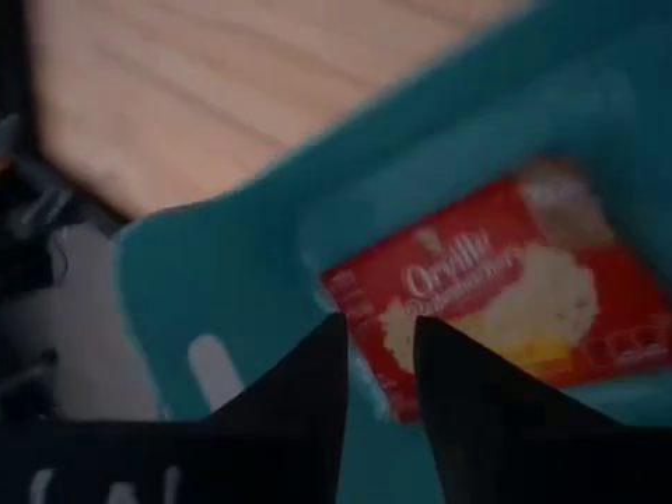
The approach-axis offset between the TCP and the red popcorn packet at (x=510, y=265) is 103 mm.
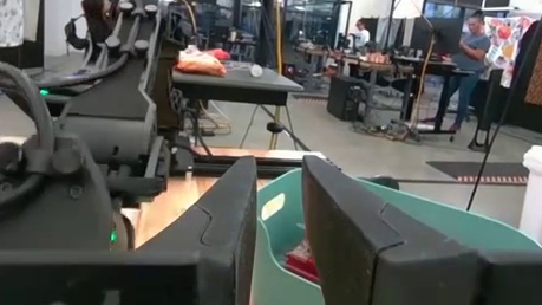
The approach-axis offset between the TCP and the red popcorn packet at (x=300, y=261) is 251 mm.
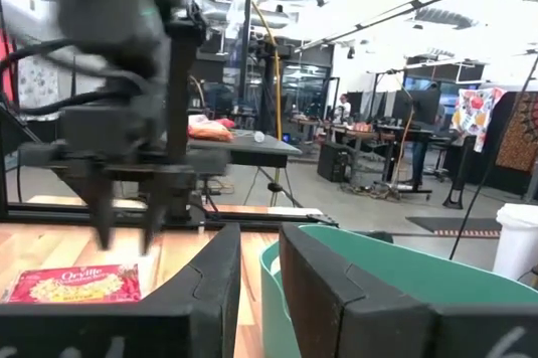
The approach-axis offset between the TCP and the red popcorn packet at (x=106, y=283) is 293 mm.
